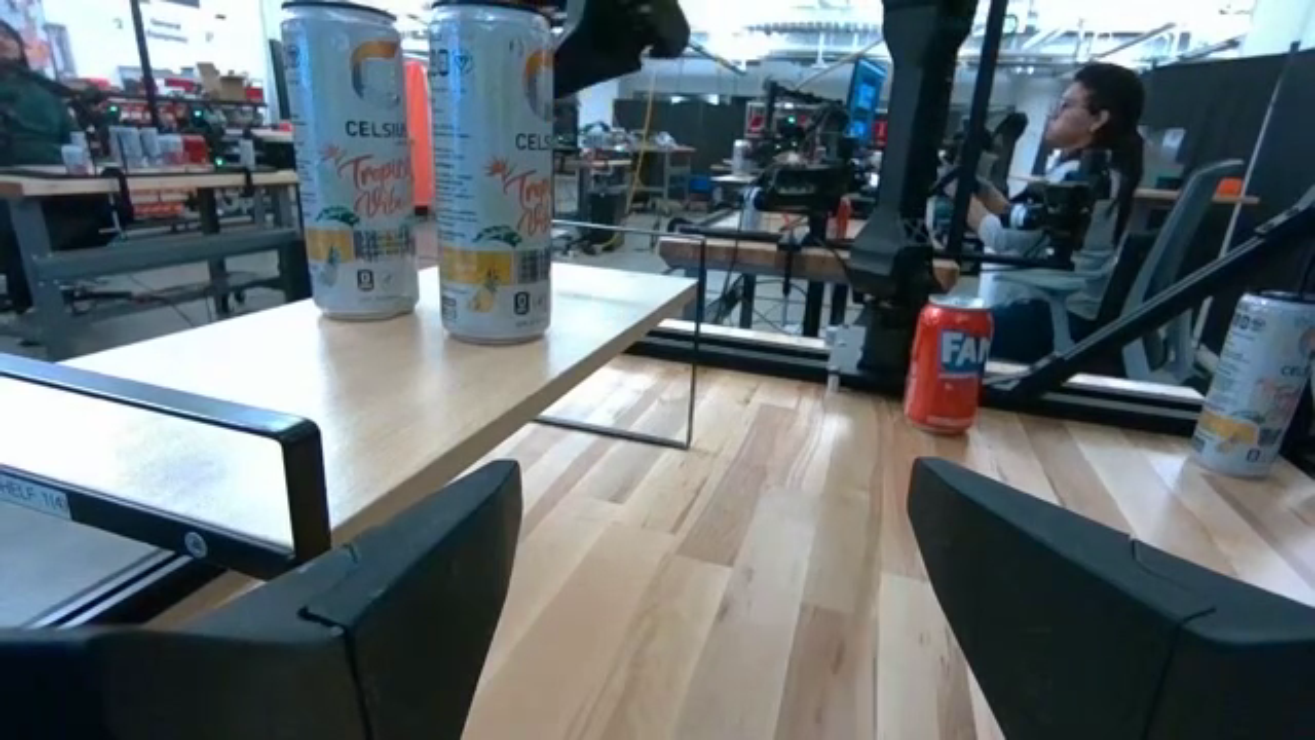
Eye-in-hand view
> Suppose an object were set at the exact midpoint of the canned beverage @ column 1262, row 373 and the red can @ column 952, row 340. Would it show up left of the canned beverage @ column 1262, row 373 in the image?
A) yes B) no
A)
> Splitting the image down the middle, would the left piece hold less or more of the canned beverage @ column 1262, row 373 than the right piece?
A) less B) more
A)
